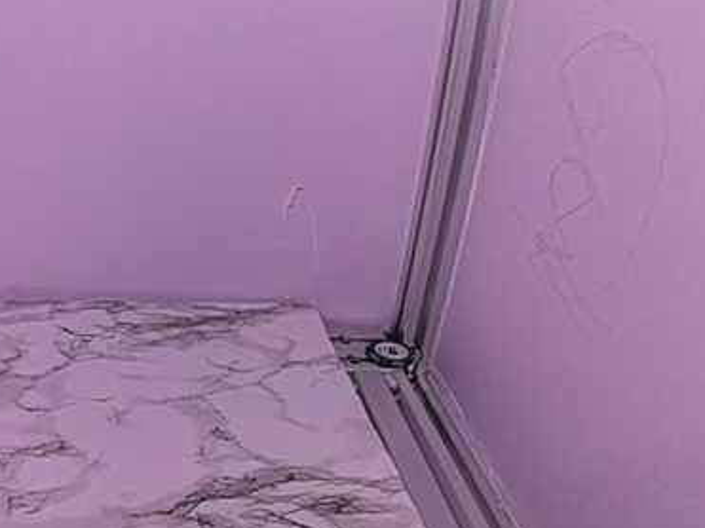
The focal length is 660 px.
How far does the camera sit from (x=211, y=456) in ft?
1.073

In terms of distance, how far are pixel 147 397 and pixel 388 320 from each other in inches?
9.35

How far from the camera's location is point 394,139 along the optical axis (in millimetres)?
488

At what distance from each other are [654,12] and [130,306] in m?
0.397

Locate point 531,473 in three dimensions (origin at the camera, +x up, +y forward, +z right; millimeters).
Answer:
(-123, 370, 109)

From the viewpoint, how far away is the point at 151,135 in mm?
441

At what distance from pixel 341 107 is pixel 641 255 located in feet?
0.818

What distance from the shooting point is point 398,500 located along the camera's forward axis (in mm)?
318

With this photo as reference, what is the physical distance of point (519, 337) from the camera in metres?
0.403

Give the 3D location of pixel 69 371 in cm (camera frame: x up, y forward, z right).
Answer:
(-6.5, 37.7, -17.6)

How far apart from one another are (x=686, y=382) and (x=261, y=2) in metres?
0.350

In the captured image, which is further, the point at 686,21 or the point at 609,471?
the point at 609,471

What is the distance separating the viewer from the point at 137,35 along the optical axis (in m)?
0.411

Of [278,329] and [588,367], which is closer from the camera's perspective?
[588,367]

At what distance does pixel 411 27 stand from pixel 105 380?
12.67 inches

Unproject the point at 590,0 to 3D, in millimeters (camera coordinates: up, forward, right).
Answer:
(150, 337, 136)

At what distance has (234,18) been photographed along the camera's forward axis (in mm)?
424

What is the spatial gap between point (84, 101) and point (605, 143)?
333 mm

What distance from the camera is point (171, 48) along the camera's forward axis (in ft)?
1.379

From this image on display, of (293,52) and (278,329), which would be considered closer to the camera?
(293,52)

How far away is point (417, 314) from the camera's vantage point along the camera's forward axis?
0.524 metres

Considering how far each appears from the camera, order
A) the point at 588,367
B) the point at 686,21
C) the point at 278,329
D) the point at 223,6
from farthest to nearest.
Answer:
the point at 278,329
the point at 223,6
the point at 588,367
the point at 686,21

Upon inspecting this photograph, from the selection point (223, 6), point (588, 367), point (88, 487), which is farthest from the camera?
point (223, 6)
